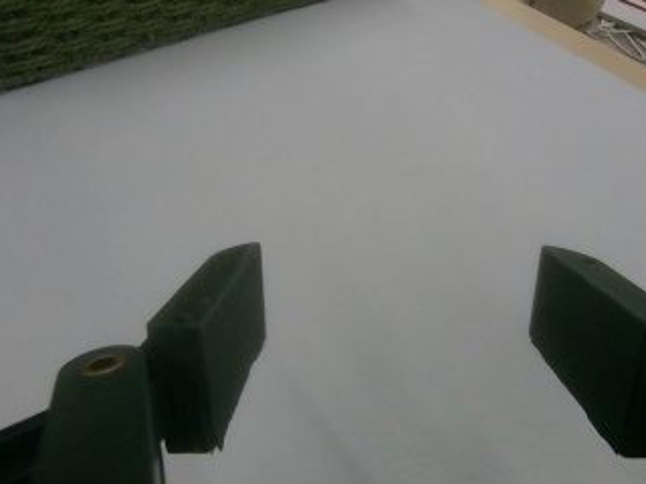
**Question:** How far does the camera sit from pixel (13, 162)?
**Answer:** 27.1 cm

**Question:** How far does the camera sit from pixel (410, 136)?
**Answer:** 30.1 cm

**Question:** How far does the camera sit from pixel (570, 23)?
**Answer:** 179.6 cm

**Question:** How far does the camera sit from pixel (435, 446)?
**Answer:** 17.8 cm

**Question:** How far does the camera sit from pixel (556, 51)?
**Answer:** 38.5 cm

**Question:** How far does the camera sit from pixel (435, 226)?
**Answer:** 25.2 cm

